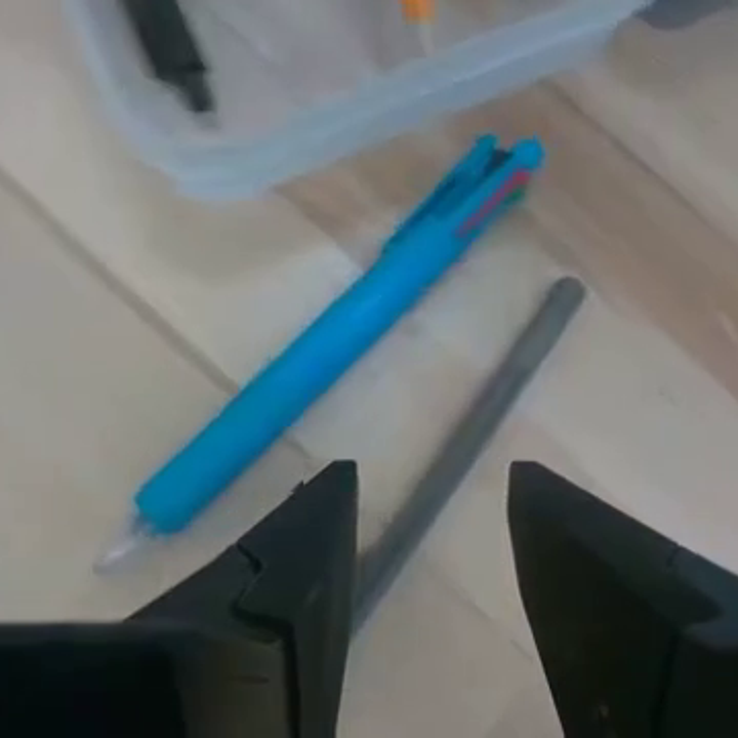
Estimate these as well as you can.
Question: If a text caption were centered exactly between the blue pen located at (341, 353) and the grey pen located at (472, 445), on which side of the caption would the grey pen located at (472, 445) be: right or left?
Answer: right

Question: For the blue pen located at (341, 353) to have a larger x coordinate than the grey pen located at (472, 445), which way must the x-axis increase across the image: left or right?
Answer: left

